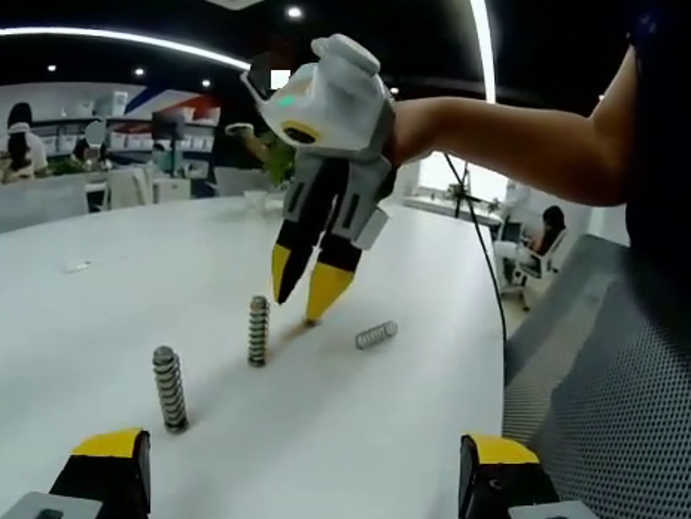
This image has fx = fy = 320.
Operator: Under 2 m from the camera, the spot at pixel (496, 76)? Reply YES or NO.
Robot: NO
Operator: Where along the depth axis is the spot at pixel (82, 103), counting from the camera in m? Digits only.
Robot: 3.18
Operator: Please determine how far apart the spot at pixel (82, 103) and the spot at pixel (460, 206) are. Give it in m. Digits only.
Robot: 5.52
